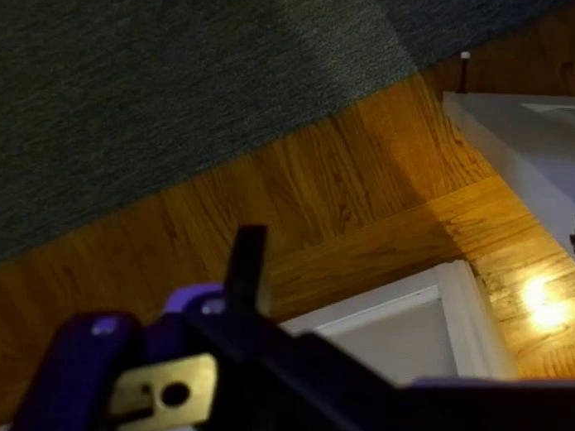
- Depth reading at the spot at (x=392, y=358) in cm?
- About 103.1 centimetres.
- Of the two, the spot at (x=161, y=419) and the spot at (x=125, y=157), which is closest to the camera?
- the spot at (x=161, y=419)
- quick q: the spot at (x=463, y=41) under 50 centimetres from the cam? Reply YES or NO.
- NO
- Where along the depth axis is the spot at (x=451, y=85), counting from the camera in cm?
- Around 118.3 centimetres.
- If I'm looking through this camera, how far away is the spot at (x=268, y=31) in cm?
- 119.8 centimetres from the camera.
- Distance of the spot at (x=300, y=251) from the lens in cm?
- Roughly 133.1 centimetres.
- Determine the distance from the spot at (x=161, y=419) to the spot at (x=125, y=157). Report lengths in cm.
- 125.5 centimetres or so.
